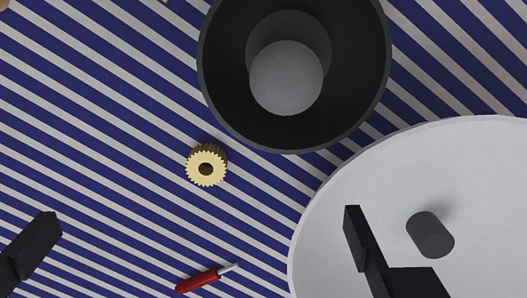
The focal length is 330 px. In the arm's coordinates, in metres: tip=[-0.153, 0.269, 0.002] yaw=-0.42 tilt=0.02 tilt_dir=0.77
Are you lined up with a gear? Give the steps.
Gear: pixel (204, 171)
Spot straight below the gripper: (224, 124)
Offset right in the picture ≈ -0.015 m
Offset up in the picture ≈ -0.031 m
Picture right, in the arm's axes = (cos(yaw), sin(yaw)) = (cos(-0.42), sin(-0.42)) = (0.913, -0.408)
Picture up, in the arm's axes = (-sin(yaw), cos(yaw)) = (0.408, 0.913)
Move = offset right × picture right + offset up × picture up = -0.015 × (0.913, -0.408) + (-0.031) × (0.408, 0.913) = (-0.026, -0.022) m
Target = tip + move = (-0.153, 0.269) + (-0.026, -0.022) = (-0.179, 0.247) m
Length of the move = √((-0.026)² + (-0.022)²) = 0.034 m
Lined up (within 0.02 m)? 0.034 ≥ 0.02, so no
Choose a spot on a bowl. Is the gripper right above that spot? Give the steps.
Bowl: pixel (339, 48)
Spot straight below the gripper: (224, 124)
Offset right in the picture ≈ 0.070 m
Offset up in the picture ≈ 0.048 m
Picture right, in the arm's axes = (cos(yaw), sin(yaw)) = (cos(-0.42), sin(-0.42)) = (0.913, -0.408)
Picture up, in the arm's axes = (-sin(yaw), cos(yaw)) = (0.408, 0.913)
Move = offset right × picture right + offset up × picture up = 0.070 × (0.913, -0.408) + 0.048 × (0.408, 0.913) = (0.083, 0.015) m
Target = tip + move = (-0.153, 0.269) + (0.083, 0.015) = (-0.070, 0.284) m
Length of the move = √(0.083² + 0.015²) = 0.084 m
Lined up (within 0.02 m)? 0.084 ≥ 0.02, so no
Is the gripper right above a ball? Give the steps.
Ball: pixel (286, 77)
Spot straight below the gripper: (224, 124)
Offset right in the picture ≈ 0.036 m
Offset up in the picture ≈ 0.040 m
Picture right, in the arm's axes = (cos(yaw), sin(yaw)) = (cos(-0.42), sin(-0.42)) = (0.913, -0.408)
Picture up, in the arm's axes = (-sin(yaw), cos(yaw)) = (0.408, 0.913)
Move = offset right × picture right + offset up × picture up = 0.036 × (0.913, -0.408) + 0.040 × (0.408, 0.913) = (0.049, 0.022) m
Target = tip + move = (-0.153, 0.269) + (0.049, 0.022) = (-0.104, 0.291) m
Length of the move = √(0.049² + 0.022²) = 0.054 m
Lined up (within 0.02 m)? 0.054 ≥ 0.02, so no
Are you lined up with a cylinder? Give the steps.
Cylinder: pixel (429, 235)
Spot straight below the gripper: (224, 124)
Offset right in the picture ≈ 0.136 m
Offset up in the picture ≈ -0.073 m
Picture right, in the arm's axes = (cos(yaw), sin(yaw)) = (cos(-0.42), sin(-0.42)) = (0.913, -0.408)
Picture up, in the arm's axes = (-sin(yaw), cos(yaw)) = (0.408, 0.913)
Move = offset right × picture right + offset up × picture up = 0.136 × (0.913, -0.408) + (-0.073) × (0.408, 0.913) = (0.094, -0.122) m
Target = tip + move = (-0.153, 0.269) + (0.094, -0.122) = (-0.059, 0.147) m
Length of the move = √(0.094² + (-0.122)²) = 0.154 m
Lined up (within 0.02 m)? 0.154 ≥ 0.02, so no
